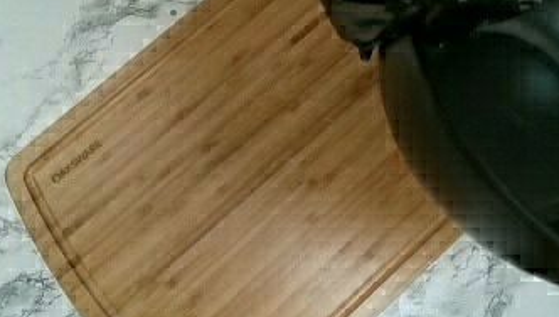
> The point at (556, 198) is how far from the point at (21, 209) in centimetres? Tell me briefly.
Somewhere around 39.9 centimeters.
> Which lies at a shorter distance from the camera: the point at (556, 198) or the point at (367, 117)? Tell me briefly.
the point at (556, 198)
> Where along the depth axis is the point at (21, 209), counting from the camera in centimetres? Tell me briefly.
Roughly 44.0 centimeters from the viewpoint.
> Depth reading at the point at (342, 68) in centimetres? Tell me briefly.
44.5 centimeters.
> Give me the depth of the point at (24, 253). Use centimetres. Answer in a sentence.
The depth is 45.3 centimeters.
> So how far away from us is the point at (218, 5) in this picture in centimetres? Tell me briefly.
47.0 centimeters from the camera.
